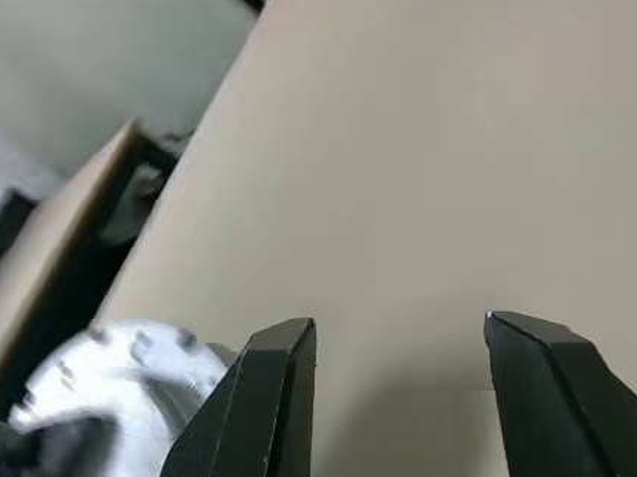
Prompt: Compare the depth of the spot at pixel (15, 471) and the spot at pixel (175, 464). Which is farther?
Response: the spot at pixel (15, 471)

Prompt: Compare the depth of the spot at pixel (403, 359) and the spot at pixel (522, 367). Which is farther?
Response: the spot at pixel (403, 359)

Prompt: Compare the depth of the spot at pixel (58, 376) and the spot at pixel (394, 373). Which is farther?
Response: the spot at pixel (394, 373)

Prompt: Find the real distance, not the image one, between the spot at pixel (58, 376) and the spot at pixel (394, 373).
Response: 4.5 inches

